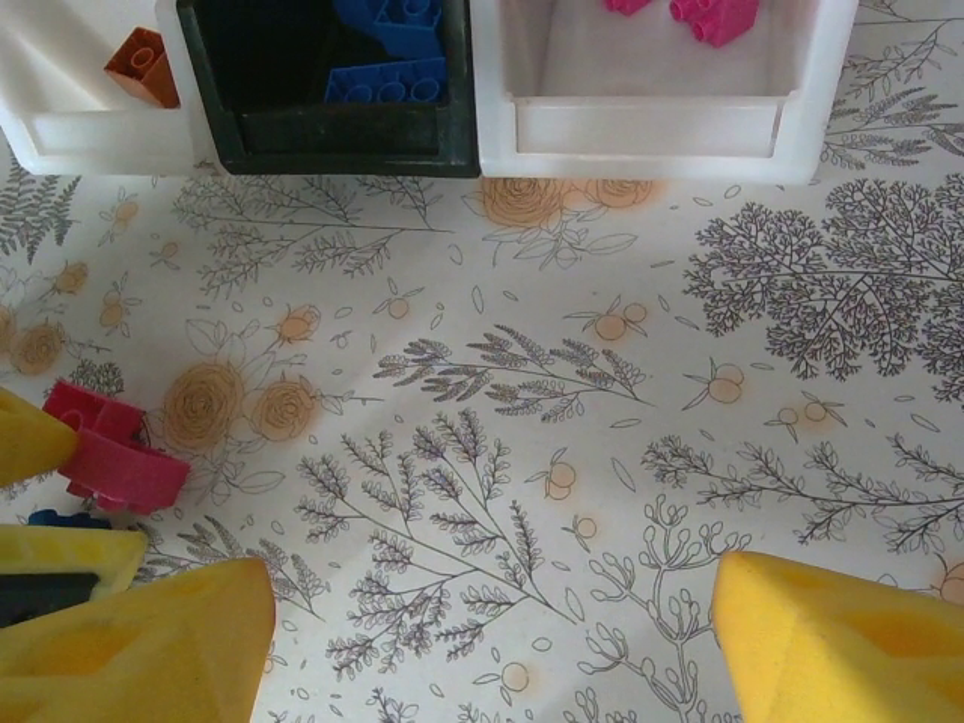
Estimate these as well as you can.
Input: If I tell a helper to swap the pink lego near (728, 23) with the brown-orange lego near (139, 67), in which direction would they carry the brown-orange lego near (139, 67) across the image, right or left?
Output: Right
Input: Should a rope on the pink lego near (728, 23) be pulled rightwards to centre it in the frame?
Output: No
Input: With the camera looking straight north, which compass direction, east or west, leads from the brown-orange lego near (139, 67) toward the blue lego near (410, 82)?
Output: East
